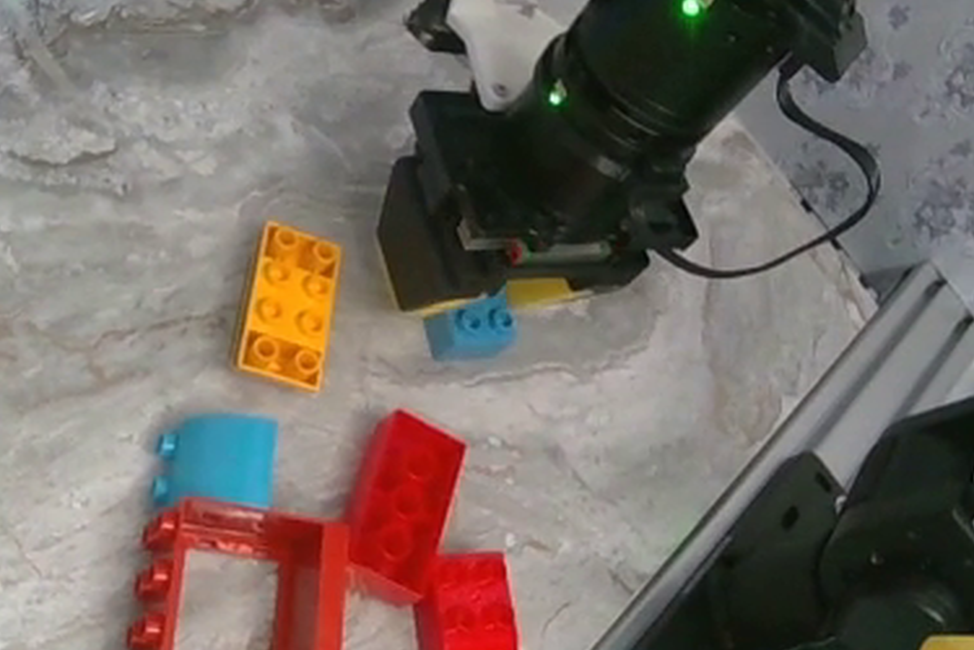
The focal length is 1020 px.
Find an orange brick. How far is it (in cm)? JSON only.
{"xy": [284, 308], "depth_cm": 37.7}
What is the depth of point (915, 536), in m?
0.33
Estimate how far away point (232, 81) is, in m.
0.44
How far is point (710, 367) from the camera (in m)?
0.51
